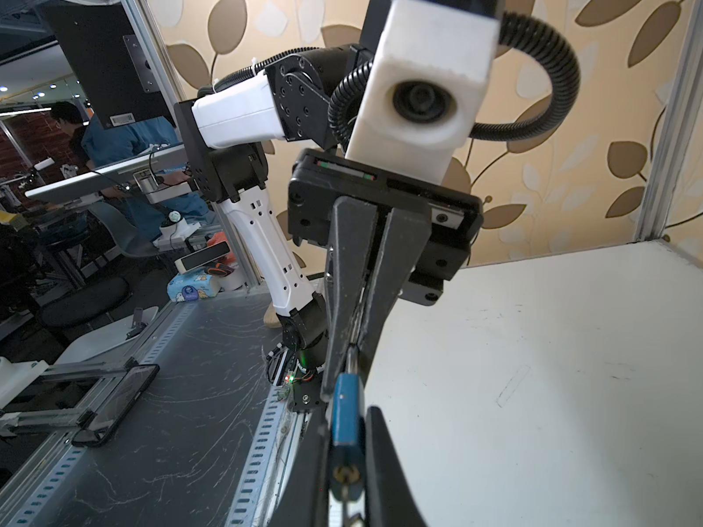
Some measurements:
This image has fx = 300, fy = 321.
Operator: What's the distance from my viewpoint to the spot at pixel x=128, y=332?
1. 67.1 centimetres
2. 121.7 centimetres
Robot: 2
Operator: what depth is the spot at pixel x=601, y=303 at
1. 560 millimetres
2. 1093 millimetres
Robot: 1
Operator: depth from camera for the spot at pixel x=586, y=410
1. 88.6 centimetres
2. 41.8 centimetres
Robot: 2
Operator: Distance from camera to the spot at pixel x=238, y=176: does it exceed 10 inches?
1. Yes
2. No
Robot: 1
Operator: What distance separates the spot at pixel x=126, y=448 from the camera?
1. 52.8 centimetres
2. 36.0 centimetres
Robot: 1
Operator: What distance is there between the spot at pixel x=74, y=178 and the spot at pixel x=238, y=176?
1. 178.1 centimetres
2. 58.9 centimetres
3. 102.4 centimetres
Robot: 2
